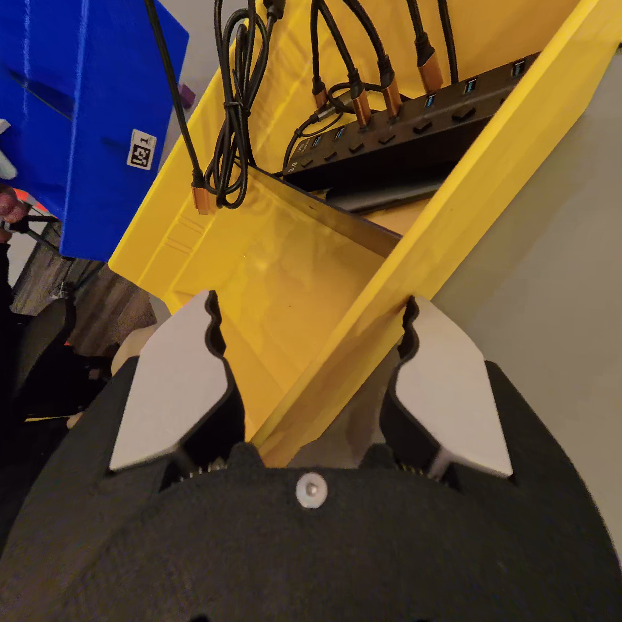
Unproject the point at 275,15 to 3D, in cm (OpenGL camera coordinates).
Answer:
(-2.6, 21.7, -19.2)

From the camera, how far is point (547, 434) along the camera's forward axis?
0.208ft

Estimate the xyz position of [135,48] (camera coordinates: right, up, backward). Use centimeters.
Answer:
(-17.0, 25.4, -25.2)

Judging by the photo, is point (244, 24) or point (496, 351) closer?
point (496, 351)

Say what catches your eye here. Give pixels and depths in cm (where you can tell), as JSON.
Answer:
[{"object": "coiled black cable", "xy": [235, 118]}, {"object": "loose copper plug", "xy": [200, 199], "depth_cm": 20.1}, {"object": "yellow bin", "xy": [437, 235], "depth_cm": 10.4}, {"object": "black USB hub", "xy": [404, 141], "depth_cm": 15.6}, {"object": "blue bin", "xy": [101, 118], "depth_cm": 26.3}]

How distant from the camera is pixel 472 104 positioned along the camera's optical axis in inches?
5.43

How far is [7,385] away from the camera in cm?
34.2

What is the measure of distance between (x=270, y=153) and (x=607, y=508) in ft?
1.004

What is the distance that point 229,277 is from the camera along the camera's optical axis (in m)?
0.275

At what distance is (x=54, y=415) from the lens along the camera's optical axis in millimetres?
407

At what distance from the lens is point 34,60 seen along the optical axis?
1.062 feet

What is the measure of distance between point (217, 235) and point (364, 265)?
0.143 metres

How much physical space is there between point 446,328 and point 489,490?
0.056m

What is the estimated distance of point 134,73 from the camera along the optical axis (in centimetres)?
26.4

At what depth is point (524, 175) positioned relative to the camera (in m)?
0.137

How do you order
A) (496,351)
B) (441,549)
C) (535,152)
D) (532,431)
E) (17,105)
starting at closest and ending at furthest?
1. (441,549)
2. (532,431)
3. (535,152)
4. (496,351)
5. (17,105)

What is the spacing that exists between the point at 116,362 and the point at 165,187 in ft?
0.948

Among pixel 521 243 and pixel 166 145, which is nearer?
pixel 521 243
